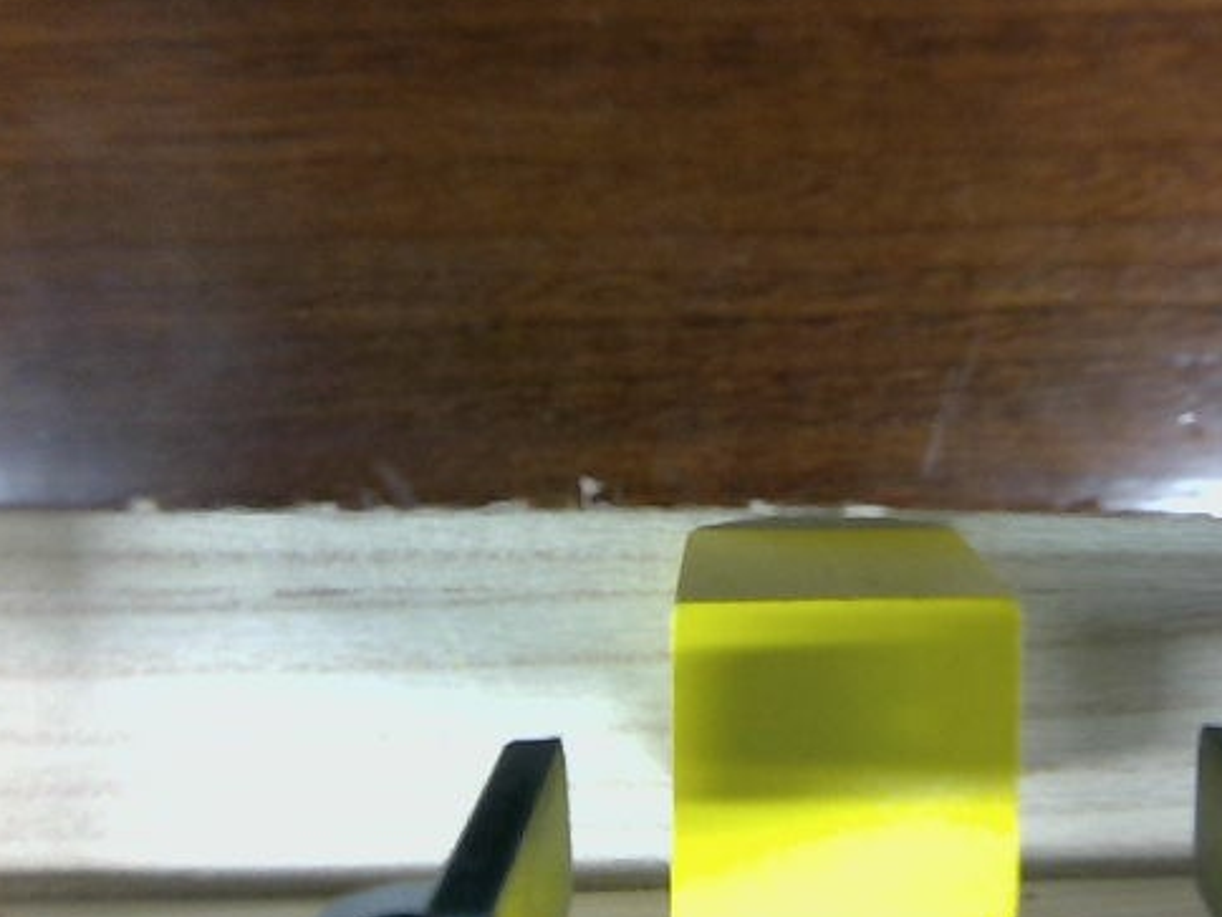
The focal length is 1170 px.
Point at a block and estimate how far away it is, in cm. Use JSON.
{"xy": [842, 650], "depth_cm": 16.2}
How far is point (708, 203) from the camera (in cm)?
12.4
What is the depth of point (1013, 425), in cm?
12.6
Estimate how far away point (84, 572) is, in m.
0.206
